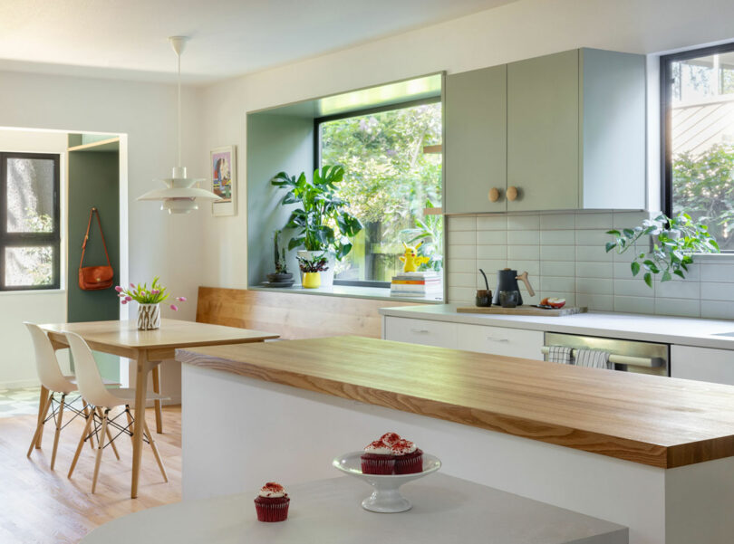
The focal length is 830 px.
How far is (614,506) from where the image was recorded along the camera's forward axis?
131cm

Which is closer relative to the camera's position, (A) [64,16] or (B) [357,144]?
(A) [64,16]

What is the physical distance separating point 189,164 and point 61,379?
289cm

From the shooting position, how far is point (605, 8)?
401cm

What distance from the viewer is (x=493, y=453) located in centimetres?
153

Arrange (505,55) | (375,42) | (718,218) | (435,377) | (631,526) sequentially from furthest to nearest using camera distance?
1. (375,42)
2. (505,55)
3. (718,218)
4. (435,377)
5. (631,526)

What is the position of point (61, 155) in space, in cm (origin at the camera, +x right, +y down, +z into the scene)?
(-285, -109, 771)

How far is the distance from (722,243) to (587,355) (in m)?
0.93

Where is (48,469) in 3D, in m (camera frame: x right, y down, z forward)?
(-1.82, 1.13, 4.71)

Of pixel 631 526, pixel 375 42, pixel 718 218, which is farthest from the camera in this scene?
pixel 375 42

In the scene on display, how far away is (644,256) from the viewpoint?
3924 mm

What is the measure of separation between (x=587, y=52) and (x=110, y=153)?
542 cm

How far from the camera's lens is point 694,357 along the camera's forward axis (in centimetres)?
305

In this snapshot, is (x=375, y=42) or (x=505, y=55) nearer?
(x=505, y=55)

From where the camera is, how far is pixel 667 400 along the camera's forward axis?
1.60 metres

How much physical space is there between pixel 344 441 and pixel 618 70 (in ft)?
8.70

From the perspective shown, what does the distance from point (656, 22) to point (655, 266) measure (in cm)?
114

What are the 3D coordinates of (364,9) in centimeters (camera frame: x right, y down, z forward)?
(-1, -145, 455)

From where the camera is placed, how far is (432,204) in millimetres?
5754

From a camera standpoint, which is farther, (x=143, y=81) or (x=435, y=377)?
(x=143, y=81)

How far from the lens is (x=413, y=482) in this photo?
153cm

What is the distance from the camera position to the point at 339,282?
6.64 m

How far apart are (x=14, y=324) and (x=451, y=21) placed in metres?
4.86
